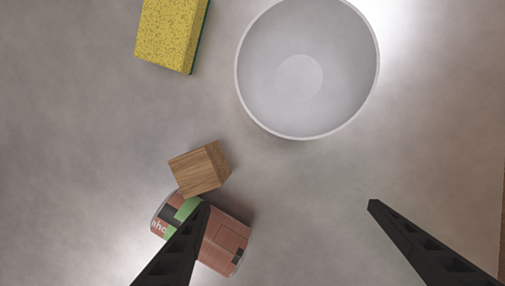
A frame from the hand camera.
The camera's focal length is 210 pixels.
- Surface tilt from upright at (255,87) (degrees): 36
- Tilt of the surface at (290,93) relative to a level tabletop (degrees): 0
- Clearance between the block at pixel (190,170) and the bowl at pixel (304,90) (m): 0.07
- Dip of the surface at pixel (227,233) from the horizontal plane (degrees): 59
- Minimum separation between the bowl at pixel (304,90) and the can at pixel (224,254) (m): 0.13
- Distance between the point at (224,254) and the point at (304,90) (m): 0.22
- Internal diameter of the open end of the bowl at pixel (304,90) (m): 0.13
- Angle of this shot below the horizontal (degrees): 77
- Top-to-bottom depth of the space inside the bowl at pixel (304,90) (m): 0.06
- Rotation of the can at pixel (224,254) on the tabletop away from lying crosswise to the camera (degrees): 29
